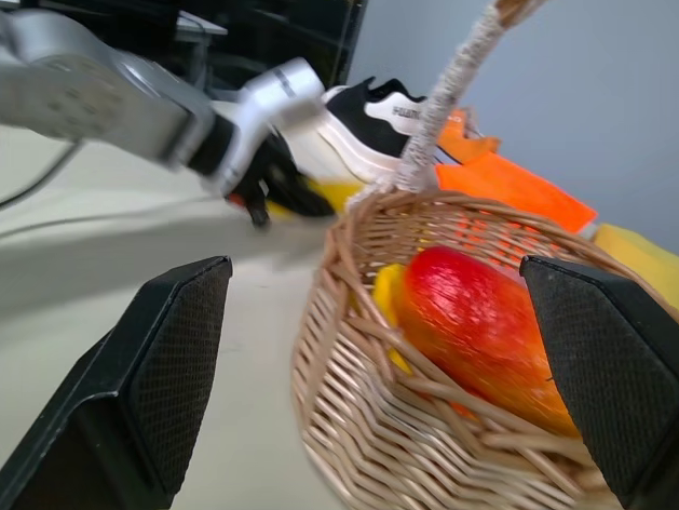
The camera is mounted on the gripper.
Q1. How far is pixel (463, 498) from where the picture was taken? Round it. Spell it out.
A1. sixteen centimetres

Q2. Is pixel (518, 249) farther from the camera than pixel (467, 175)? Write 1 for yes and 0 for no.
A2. 0

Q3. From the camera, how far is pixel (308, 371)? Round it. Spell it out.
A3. twenty-one centimetres

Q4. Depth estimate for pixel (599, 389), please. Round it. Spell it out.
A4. seven centimetres

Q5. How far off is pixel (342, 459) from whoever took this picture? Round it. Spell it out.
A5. nineteen centimetres

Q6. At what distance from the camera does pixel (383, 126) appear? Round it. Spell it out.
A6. fifty-two centimetres

